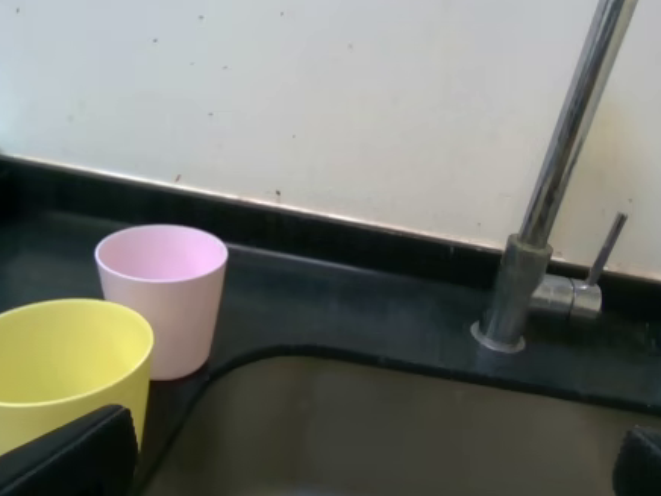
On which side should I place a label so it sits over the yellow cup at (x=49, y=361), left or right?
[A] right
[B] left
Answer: [B]
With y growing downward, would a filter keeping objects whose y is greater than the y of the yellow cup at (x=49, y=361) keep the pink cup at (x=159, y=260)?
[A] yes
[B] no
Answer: [B]
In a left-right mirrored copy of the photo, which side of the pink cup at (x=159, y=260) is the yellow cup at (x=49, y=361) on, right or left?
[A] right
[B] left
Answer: [A]
